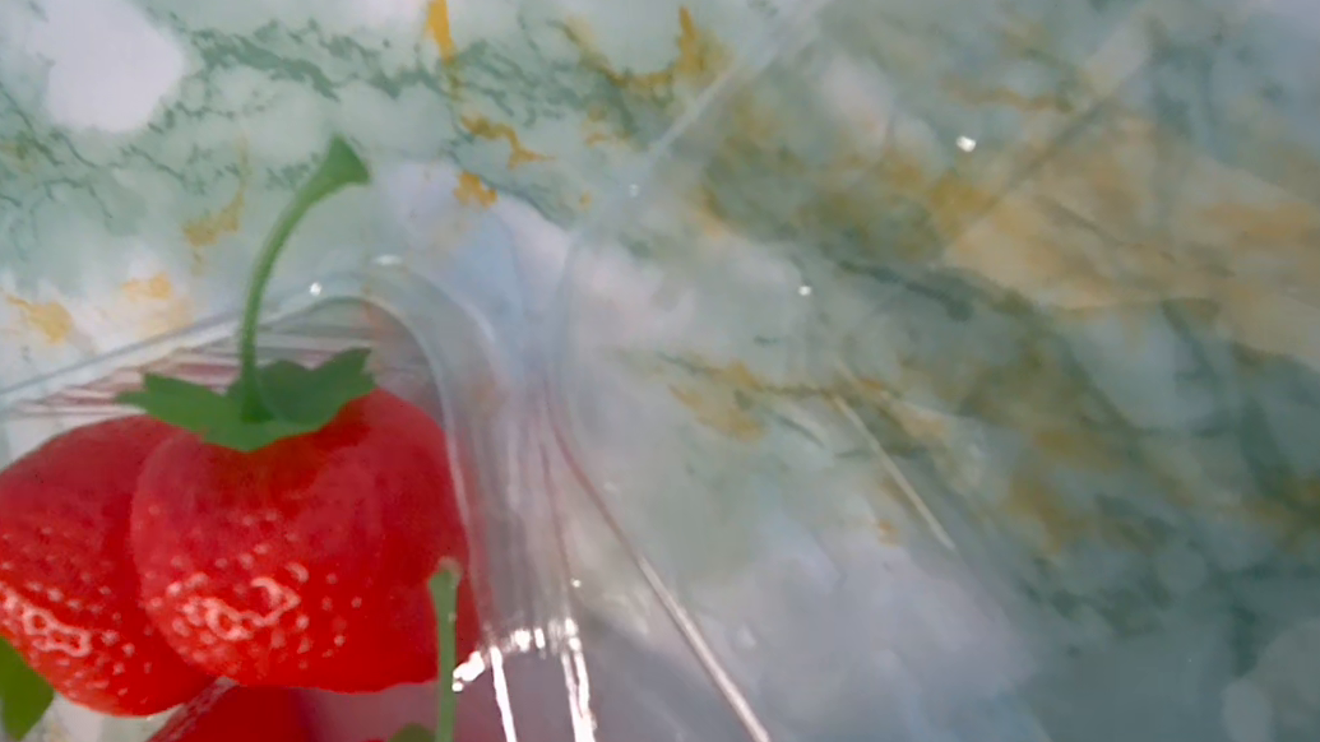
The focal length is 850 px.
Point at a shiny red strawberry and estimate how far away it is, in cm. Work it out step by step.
Location: (54, 587)
Opposite edges: (56, 438), (97, 710)
Span in the image = √((97 - 56)² + (710 - 438)²) = 275 px
Physical span ≈ 3.4 cm
Depth = focal length × physical span / span in the image = 850 × 3.4 / 275 = 10.5 cm
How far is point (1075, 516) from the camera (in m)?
0.09
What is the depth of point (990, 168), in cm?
8.7
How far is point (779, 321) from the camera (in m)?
0.10
